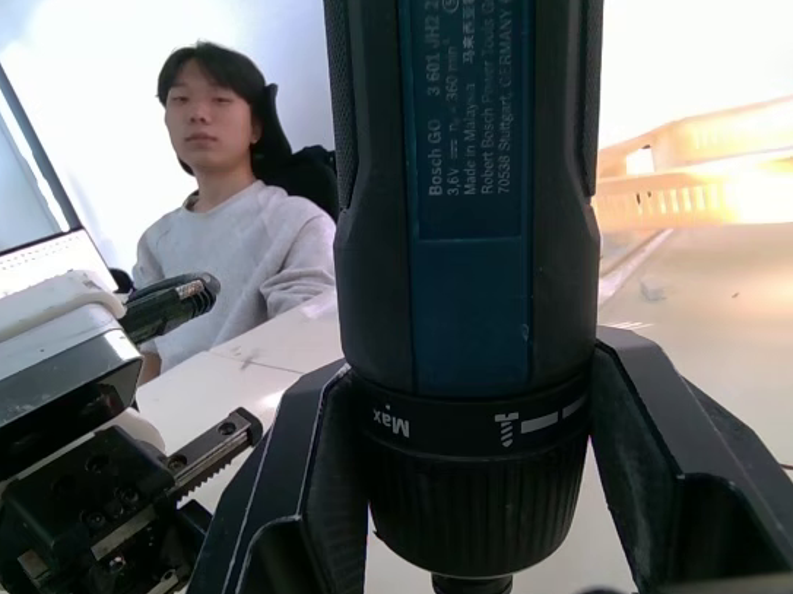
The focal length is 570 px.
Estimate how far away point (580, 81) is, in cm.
6.5
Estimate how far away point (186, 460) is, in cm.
17.7
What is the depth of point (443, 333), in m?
0.071
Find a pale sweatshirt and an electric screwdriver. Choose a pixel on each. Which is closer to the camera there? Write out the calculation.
Pale sweatshirt: at (265, 240), depth ~ 94.0 cm
Electric screwdriver: at (466, 83), depth ~ 6.2 cm
Depths: 6.2 < 94.0
Answer: electric screwdriver
